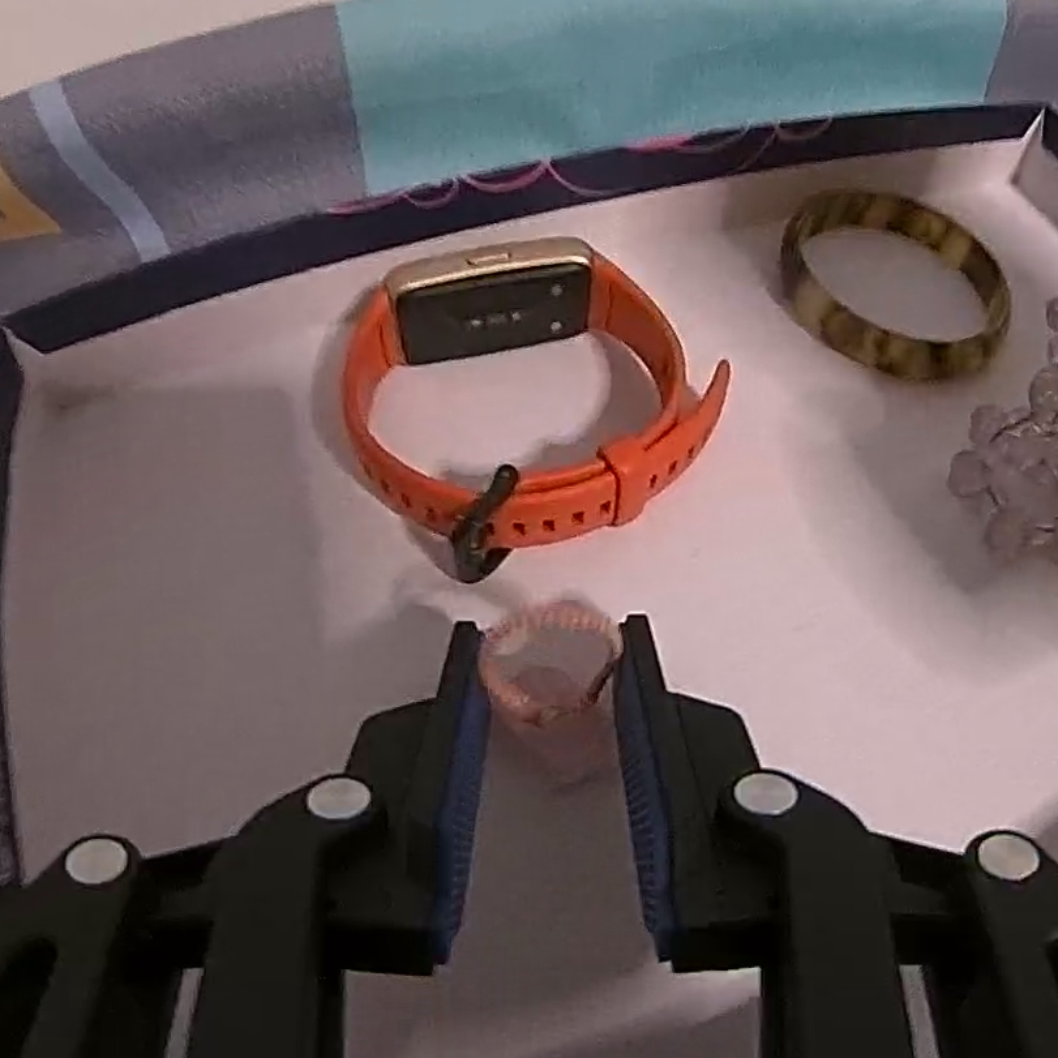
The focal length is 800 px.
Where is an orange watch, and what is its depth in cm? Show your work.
Position in the image: (478, 302)
Edge pixels: (395, 270), (637, 515)
Size in the image = √((637 − 395)² + (515 − 270)²) = 344 px
True size ≈ 6.7 cm
Depth = focal length × true size ÷ size in the image = 800 × 6.7 ÷ 344 = 15.6 cm
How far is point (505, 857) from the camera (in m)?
0.111
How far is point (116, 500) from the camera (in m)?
0.149
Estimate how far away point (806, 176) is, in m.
0.194
